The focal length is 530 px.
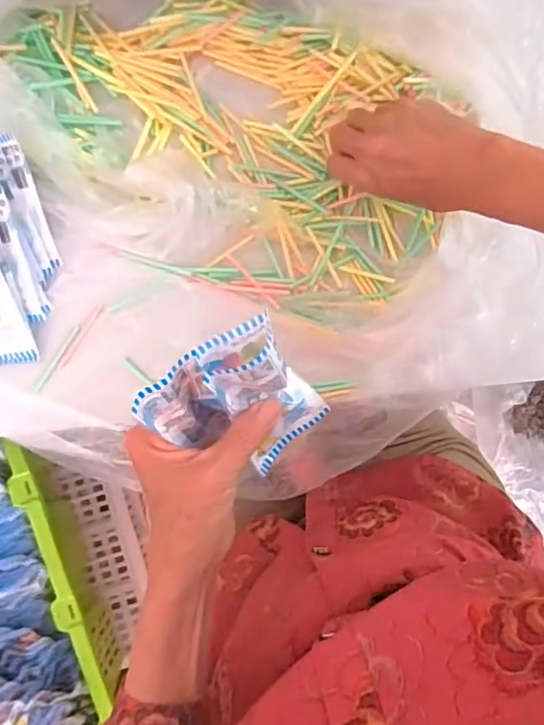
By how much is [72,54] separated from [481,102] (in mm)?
332

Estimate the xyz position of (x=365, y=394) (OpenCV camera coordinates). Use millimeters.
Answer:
(77, 27, 424)

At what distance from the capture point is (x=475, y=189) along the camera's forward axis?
1.155 ft

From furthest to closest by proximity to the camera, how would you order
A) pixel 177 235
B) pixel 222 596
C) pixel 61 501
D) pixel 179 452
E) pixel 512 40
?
pixel 61 501 → pixel 222 596 → pixel 177 235 → pixel 512 40 → pixel 179 452

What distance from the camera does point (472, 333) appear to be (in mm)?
412

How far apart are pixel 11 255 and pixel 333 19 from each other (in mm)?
312

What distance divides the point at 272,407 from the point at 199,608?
13.2 cm

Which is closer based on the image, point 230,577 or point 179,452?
point 179,452

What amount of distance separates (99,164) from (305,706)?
41.1 centimetres

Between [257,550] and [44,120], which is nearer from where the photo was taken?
[44,120]

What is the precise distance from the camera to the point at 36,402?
46.1 cm

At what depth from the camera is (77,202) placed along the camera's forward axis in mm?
443

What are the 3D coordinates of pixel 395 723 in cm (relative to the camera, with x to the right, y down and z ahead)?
(6.0, 17.3, 24.2)

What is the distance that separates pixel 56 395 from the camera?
46.3cm

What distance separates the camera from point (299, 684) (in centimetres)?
27.7

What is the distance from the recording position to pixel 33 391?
461 mm

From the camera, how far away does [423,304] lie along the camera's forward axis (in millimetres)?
424

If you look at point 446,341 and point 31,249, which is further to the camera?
point 31,249

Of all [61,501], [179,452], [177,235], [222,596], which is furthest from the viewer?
[61,501]

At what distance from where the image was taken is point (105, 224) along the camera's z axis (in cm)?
43.9

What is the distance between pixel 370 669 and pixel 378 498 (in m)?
0.234

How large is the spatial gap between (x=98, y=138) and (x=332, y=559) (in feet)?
1.258

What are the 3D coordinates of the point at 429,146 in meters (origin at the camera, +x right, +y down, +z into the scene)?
(0.108, -0.145, 0.356)
